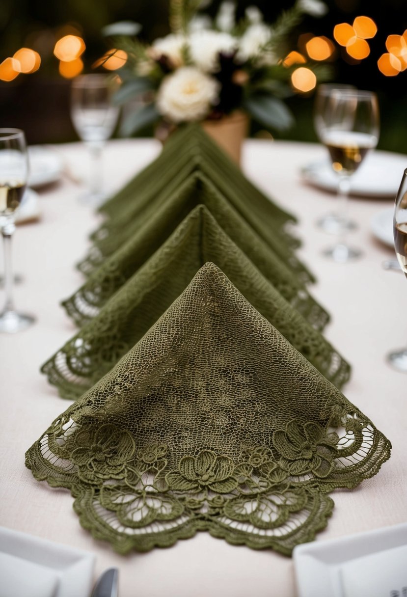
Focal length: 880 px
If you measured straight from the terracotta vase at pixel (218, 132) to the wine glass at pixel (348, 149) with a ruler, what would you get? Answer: 0.225 m
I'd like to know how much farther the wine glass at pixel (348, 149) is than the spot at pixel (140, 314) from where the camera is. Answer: 0.241 m
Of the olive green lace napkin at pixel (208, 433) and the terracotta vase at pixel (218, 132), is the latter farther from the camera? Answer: yes
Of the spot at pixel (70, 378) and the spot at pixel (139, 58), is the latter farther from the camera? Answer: yes
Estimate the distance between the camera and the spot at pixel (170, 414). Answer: 0.696 m
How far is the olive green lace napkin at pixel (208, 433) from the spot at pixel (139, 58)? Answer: 0.675 m
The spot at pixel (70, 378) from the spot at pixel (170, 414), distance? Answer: 0.120 m
